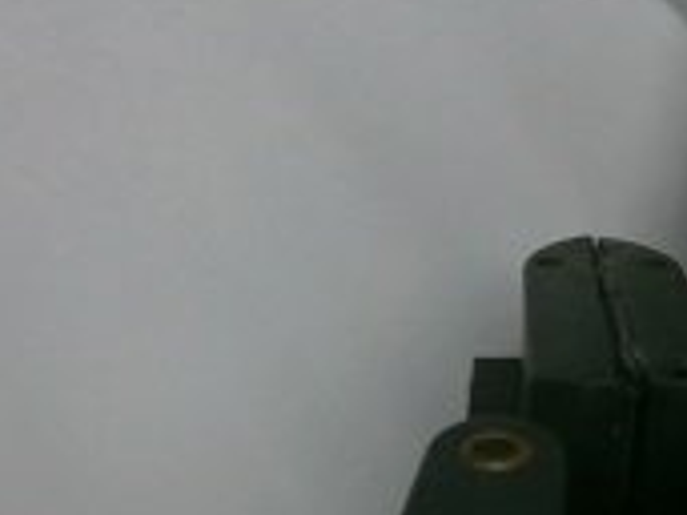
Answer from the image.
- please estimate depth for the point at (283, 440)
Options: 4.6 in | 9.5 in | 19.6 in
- 4.6 in
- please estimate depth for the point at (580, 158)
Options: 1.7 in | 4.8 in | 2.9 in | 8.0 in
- 4.8 in
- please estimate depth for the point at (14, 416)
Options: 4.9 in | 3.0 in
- 4.9 in
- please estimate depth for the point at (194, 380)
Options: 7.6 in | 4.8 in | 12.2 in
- 4.8 in
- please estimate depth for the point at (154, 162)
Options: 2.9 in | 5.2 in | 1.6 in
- 5.2 in
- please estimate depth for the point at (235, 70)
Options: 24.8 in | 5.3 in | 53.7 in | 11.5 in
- 5.3 in
